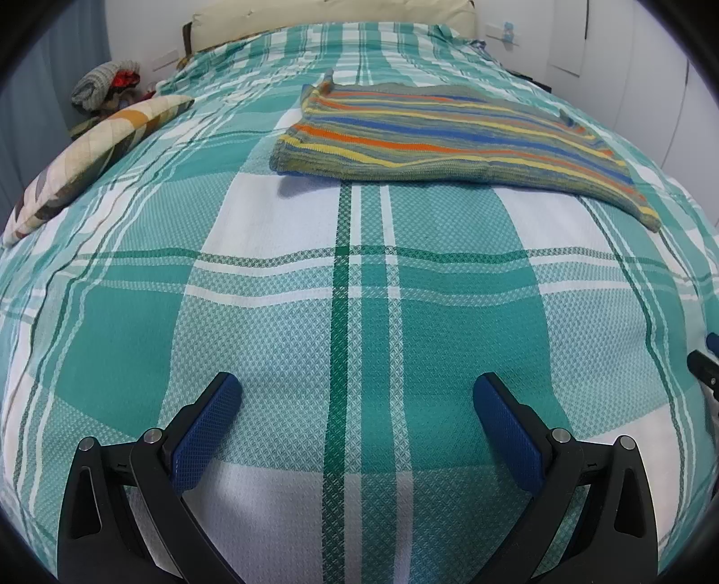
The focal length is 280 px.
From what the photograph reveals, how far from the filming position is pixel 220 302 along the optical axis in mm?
114

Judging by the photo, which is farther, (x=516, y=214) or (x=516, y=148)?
(x=516, y=148)

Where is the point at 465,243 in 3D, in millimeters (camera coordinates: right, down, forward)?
(54, -27, 129)

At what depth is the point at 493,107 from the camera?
0.939 feet

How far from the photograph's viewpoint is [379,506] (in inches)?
2.63

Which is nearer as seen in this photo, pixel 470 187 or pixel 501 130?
pixel 470 187

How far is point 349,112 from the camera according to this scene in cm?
22.6

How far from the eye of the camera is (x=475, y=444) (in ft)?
0.255

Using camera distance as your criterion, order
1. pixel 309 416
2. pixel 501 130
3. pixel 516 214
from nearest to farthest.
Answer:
pixel 309 416, pixel 516 214, pixel 501 130

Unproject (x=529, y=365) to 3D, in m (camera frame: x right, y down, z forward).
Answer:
(0.068, 0.027, 0.092)

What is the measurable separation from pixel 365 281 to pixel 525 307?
0.072m

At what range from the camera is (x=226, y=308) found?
11.2 centimetres

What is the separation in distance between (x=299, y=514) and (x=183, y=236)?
154mm

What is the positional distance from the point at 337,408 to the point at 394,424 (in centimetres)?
2.0

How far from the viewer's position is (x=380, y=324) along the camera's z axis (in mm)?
105

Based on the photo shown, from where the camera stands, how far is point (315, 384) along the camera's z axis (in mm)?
92

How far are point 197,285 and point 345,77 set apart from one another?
542 mm

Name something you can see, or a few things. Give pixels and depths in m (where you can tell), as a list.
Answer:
- striped knit garment (449,134): 0.210 m
- patterned pillow (99,148)
